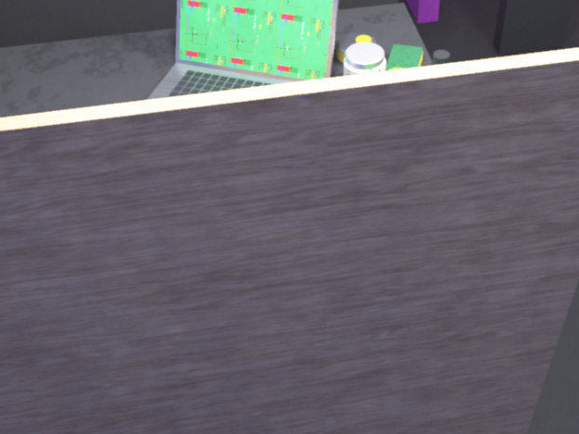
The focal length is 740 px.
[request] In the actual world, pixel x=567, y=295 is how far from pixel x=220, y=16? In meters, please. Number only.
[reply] 0.89
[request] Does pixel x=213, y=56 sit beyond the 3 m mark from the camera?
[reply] no
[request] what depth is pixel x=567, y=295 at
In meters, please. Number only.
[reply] 1.02
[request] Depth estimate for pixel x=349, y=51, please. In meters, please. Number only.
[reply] 1.34
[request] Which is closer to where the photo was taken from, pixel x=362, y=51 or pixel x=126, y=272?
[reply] pixel x=126, y=272
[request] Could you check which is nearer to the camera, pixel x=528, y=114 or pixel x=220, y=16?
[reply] pixel x=528, y=114
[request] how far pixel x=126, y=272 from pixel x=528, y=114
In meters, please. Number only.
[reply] 0.49
